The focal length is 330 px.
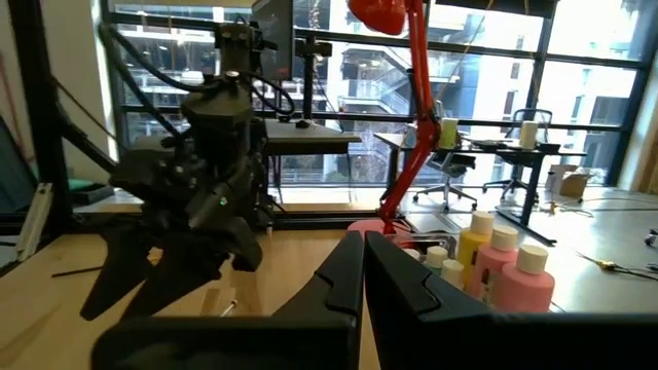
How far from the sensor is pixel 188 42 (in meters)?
3.231

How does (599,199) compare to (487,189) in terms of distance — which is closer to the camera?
(487,189)

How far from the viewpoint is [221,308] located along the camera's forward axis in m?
0.478

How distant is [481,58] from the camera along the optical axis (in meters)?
3.580

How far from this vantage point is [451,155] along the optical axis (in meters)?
3.348

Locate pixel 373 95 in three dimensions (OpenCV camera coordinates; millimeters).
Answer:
(396, -952, 3513)

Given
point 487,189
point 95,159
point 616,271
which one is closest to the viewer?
point 95,159

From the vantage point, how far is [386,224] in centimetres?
68.6

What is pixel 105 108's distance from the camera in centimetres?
310.4

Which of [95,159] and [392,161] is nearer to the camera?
[95,159]

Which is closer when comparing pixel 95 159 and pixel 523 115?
pixel 95 159

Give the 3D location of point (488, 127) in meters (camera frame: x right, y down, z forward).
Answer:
(1.735, -0.652, 3.770)

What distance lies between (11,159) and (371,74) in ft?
10.767

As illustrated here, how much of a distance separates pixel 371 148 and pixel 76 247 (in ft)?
10.360

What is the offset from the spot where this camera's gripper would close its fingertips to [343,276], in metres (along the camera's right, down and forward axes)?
(-0.009, 0.001, -0.038)

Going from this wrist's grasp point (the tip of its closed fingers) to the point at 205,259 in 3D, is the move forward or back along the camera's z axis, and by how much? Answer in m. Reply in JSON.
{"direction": "forward", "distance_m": 0.183}

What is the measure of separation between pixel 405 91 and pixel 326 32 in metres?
1.018

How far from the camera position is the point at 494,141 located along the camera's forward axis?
287.4cm

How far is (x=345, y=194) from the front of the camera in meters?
3.530

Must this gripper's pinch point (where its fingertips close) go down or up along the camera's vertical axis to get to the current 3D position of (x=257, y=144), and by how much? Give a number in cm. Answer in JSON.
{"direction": "up", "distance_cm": 7.0}

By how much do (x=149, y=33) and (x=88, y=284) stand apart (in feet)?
11.164

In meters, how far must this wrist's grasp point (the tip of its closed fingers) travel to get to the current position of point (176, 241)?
0.234

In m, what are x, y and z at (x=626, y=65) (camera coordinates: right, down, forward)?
(3.470, -1.435, 3.942)

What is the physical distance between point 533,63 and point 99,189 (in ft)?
15.325

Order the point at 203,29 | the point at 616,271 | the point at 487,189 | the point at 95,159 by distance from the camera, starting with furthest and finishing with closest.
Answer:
the point at 487,189 → the point at 203,29 → the point at 616,271 → the point at 95,159

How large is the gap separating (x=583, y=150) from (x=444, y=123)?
3005 mm

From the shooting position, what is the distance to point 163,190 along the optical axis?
0.935 feet
